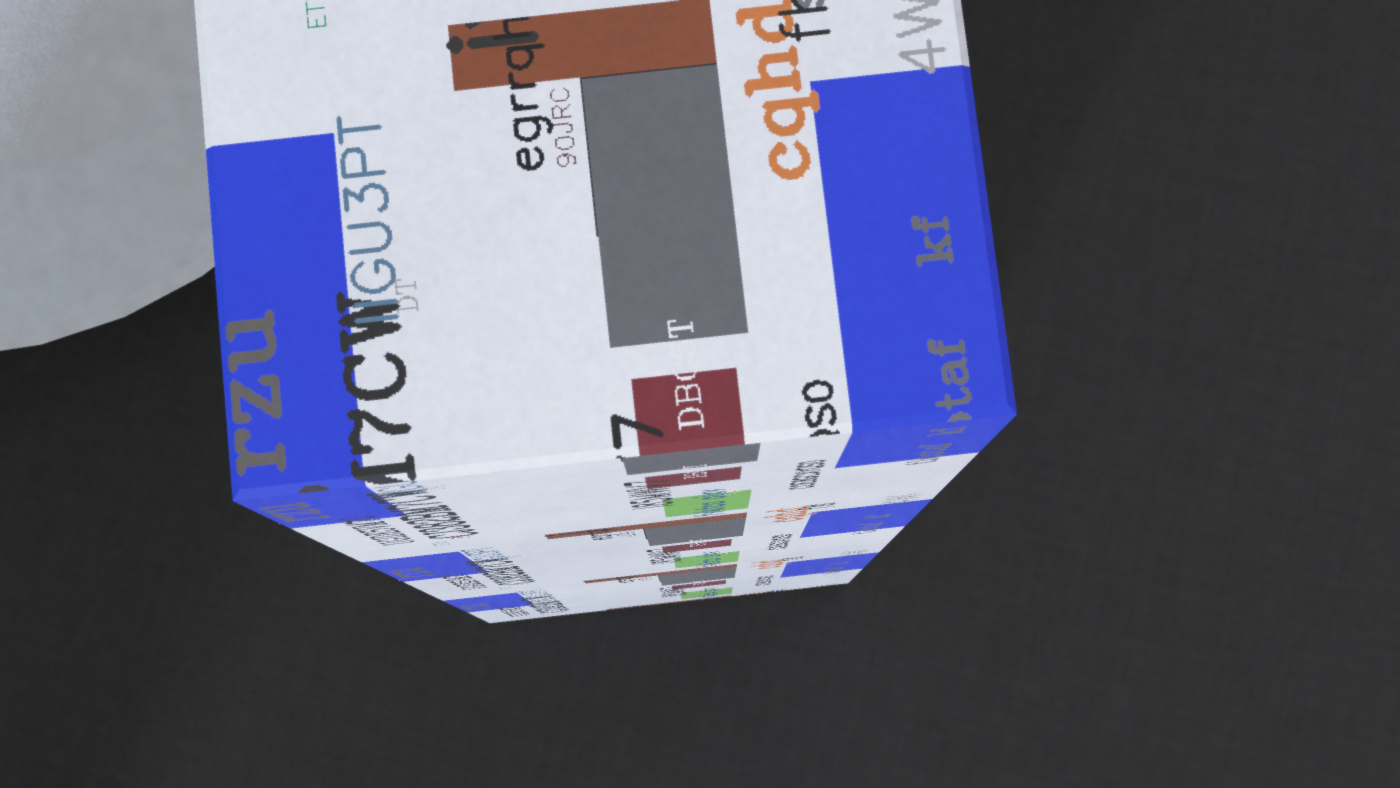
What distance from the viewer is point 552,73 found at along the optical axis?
7.24 inches

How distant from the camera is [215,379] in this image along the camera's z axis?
0.400m

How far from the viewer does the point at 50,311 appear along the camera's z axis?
37.9 centimetres

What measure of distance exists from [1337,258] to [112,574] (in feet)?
0.781

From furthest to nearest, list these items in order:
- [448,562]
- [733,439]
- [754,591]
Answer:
[754,591] > [448,562] > [733,439]

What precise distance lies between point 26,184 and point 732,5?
0.827 feet

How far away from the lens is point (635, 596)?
36.3 centimetres

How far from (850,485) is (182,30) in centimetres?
23.1

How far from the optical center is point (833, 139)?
18.3cm

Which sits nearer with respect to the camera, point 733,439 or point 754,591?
point 733,439

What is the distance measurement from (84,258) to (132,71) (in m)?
0.041

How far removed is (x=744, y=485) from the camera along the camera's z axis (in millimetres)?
211

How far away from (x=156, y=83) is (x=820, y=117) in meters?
0.252

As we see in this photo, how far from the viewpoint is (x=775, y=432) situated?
7.05 inches

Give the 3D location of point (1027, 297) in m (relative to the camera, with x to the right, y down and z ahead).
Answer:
(0.062, -0.018, 0.402)

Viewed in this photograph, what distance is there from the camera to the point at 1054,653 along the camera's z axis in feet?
1.285

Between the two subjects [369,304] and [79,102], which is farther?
[79,102]

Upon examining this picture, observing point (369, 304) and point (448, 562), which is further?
point (448, 562)

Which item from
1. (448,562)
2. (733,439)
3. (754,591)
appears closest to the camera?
(733,439)

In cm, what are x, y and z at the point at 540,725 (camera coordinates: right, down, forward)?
(-2.9, 6.1, 39.0)

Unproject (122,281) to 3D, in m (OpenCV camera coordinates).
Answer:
(-0.104, -0.020, 0.381)

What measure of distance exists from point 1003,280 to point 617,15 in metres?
0.228

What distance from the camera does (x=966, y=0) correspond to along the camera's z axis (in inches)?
16.19
